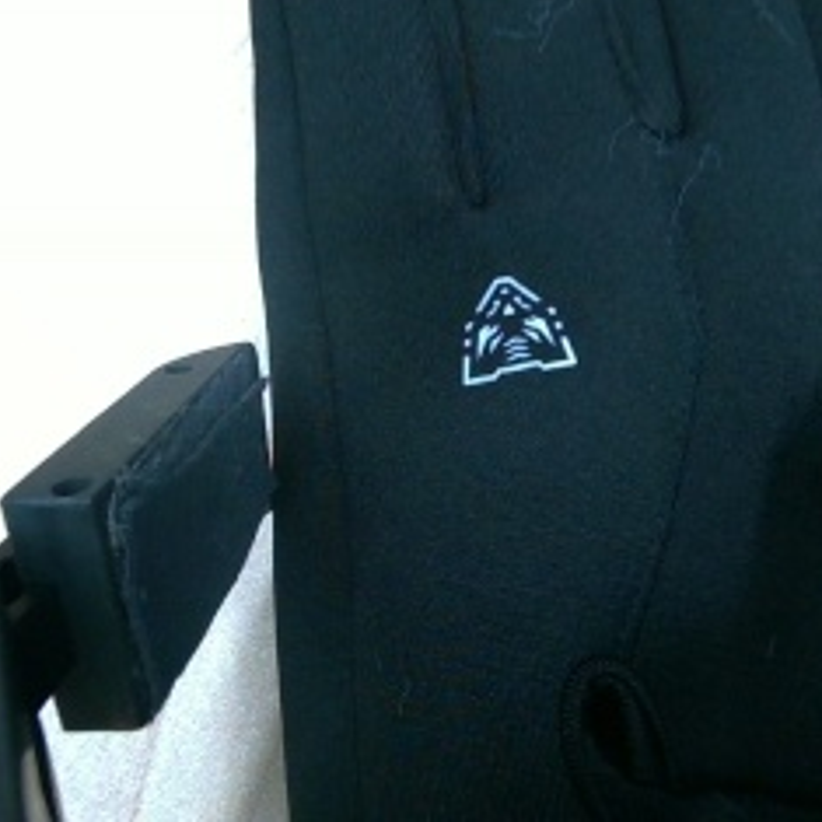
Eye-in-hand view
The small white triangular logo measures 1.4 cm across.
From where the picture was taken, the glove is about 10.1 cm away.
